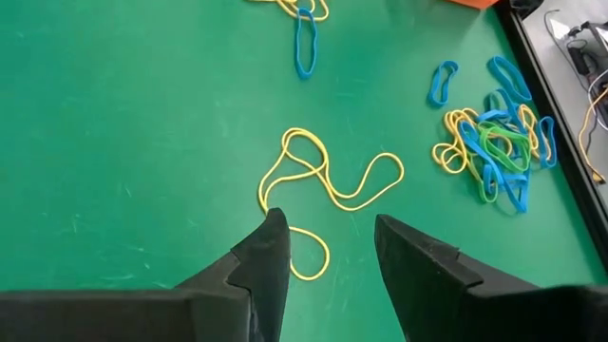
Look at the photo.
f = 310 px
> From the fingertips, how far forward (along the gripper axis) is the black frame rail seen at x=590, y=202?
Looks like 22.6 cm.
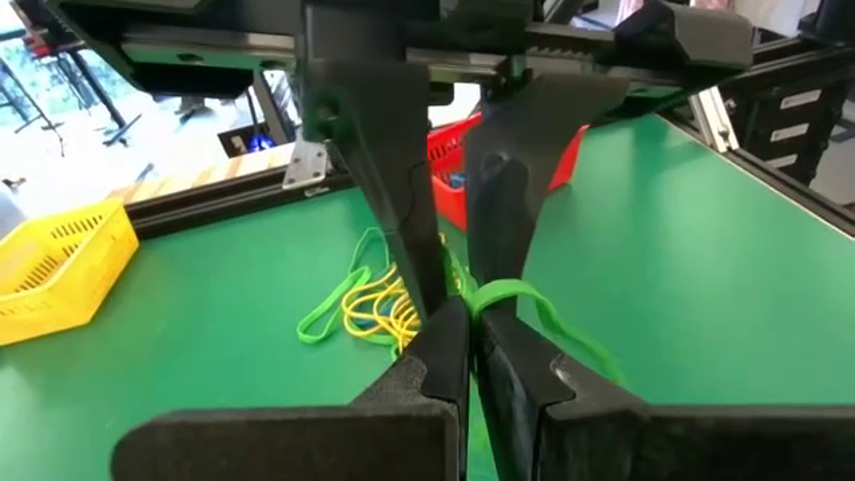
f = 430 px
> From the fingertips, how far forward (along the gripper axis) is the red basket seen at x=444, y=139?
Looks like 36.6 cm.
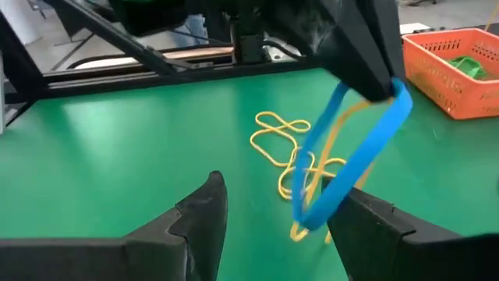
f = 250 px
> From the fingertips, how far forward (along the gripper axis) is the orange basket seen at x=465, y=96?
Looks like 18.1 cm.
